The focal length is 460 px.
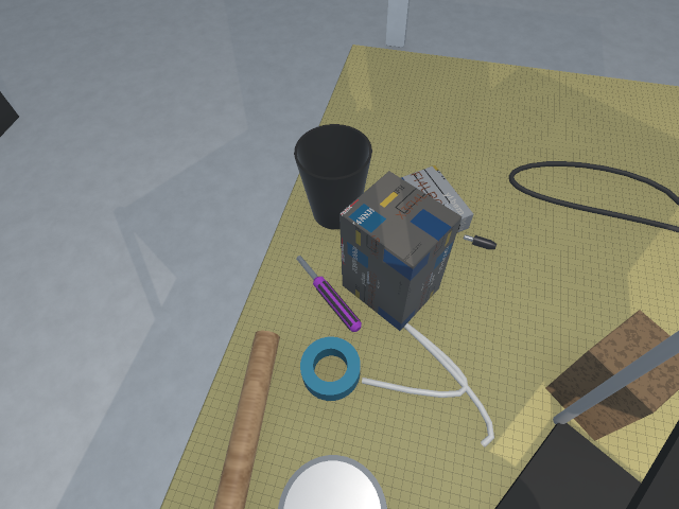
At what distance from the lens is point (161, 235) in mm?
1600

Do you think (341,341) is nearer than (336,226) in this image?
Yes

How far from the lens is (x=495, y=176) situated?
0.575 metres

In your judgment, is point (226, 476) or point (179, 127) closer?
point (226, 476)

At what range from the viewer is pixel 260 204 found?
1.668 metres

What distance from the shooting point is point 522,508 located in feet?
1.207

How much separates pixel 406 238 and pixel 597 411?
0.697 ft

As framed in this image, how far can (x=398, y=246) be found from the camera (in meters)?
0.369

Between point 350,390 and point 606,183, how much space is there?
0.407 meters

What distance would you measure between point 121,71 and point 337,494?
2.331m

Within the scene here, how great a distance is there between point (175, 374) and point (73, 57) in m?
1.750

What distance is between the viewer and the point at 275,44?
87.27 inches

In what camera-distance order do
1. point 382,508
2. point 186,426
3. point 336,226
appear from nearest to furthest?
point 382,508 < point 336,226 < point 186,426

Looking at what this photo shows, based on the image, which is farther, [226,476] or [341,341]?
[341,341]

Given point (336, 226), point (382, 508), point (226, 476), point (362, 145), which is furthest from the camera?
point (336, 226)

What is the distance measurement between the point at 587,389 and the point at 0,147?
2.239 m

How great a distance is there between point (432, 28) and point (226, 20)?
40.94 inches

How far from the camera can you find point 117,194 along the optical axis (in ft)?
5.611

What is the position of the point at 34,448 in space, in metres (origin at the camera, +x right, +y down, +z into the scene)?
(-0.814, 0.516, 1.223)

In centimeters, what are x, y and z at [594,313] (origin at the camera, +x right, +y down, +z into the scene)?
(26.1, 6.0, 46.9)

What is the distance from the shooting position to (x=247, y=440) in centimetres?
38.7

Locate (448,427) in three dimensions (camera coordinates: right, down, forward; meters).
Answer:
(0.097, 0.155, 0.411)

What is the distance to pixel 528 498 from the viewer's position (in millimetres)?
372
